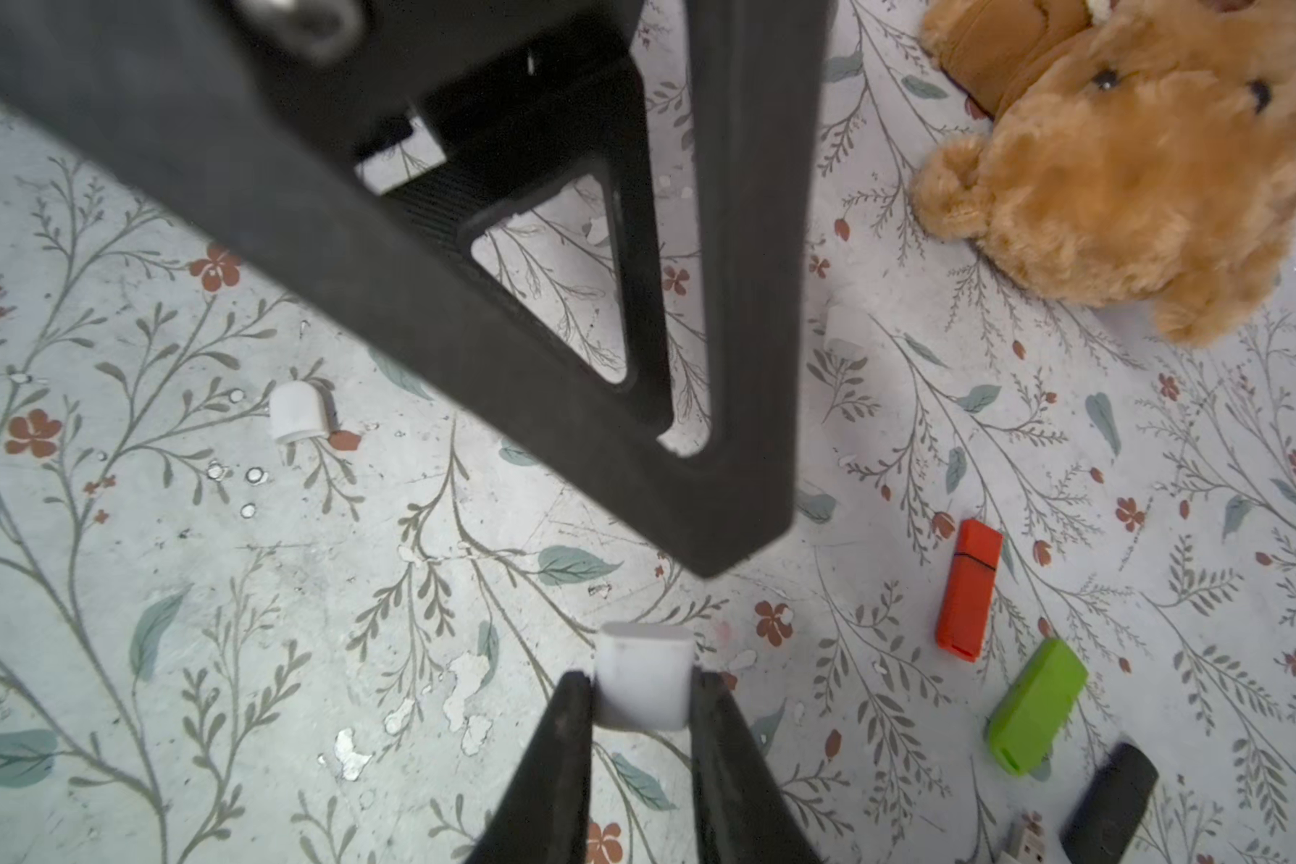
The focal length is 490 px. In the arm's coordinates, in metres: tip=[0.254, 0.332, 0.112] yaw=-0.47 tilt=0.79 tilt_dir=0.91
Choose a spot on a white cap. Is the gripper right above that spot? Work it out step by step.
White cap: pixel (645, 670)
Where the gripper would land: (644, 702)
Gap right in the picture: about -0.001 m
Gap up in the picture: about 0.006 m
Picture right, in the arm's axes = (cos(yaw), sin(yaw)) = (cos(-0.47), sin(-0.47)) = (0.892, -0.453)
Picture up, in the arm's axes = (-sin(yaw), cos(yaw)) = (0.453, 0.892)
Move = gap right * picture right + gap up * picture up = -0.001 * (0.892, -0.453) + 0.006 * (0.453, 0.892) = (0.002, 0.006) m
New position = tip + move = (0.254, 0.332) + (0.002, 0.006) = (0.256, 0.338) m
Distance to move = sqrt(0.002^2 + 0.006^2) = 0.006 m
Lined up (within 0.02 m)? 0.006 < 0.02, so yes
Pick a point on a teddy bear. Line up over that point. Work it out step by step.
Teddy bear: pixel (1126, 151)
Where the gripper would land: (644, 702)
Gap right in the picture: about 0.195 m
Gap up in the picture: about 0.177 m
Picture right, in the arm's axes = (cos(yaw), sin(yaw)) = (cos(-0.47), sin(-0.47)) = (0.892, -0.453)
Picture up, in the arm's axes = (-sin(yaw), cos(yaw)) = (0.453, 0.892)
Move = gap right * picture right + gap up * picture up = 0.195 * (0.892, -0.453) + 0.177 * (0.453, 0.892) = (0.254, 0.070) m
New position = tip + move = (0.254, 0.332) + (0.254, 0.070) = (0.508, 0.402) m
Distance to move = sqrt(0.254^2 + 0.070^2) = 0.263 m
Lined up already (within 0.02 m)? 0.263 >= 0.02, so no
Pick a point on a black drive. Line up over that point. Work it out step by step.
Black drive: pixel (1110, 804)
Where the gripper would land: (644, 702)
Gap right in the picture: about 0.215 m
Gap up in the picture: about -0.058 m
Picture right, in the arm's axes = (cos(yaw), sin(yaw)) = (cos(-0.47), sin(-0.47)) = (0.892, -0.453)
Picture up, in the arm's axes = (-sin(yaw), cos(yaw)) = (0.453, 0.892)
Move = gap right * picture right + gap up * picture up = 0.215 * (0.892, -0.453) + (-0.058) * (0.453, 0.892) = (0.166, -0.149) m
New position = tip + move = (0.254, 0.332) + (0.166, -0.149) = (0.420, 0.183) m
Distance to move = sqrt(0.166^2 + (-0.149)^2) = 0.223 m
Lined up already (within 0.02 m)? 0.223 >= 0.02, so no
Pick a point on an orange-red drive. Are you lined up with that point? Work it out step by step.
Orange-red drive: pixel (971, 589)
Where the gripper would land: (644, 702)
Gap right in the picture: about 0.162 m
Gap up in the picture: about 0.022 m
Picture right, in the arm's axes = (cos(yaw), sin(yaw)) = (cos(-0.47), sin(-0.47)) = (0.892, -0.453)
Picture up, in the arm's axes = (-sin(yaw), cos(yaw)) = (0.453, 0.892)
Move = gap right * picture right + gap up * picture up = 0.162 * (0.892, -0.453) + 0.022 * (0.453, 0.892) = (0.154, -0.054) m
New position = tip + move = (0.254, 0.332) + (0.154, -0.054) = (0.408, 0.278) m
Distance to move = sqrt(0.154^2 + (-0.054)^2) = 0.163 m
Lined up (within 0.02 m)? 0.163 >= 0.02, so no
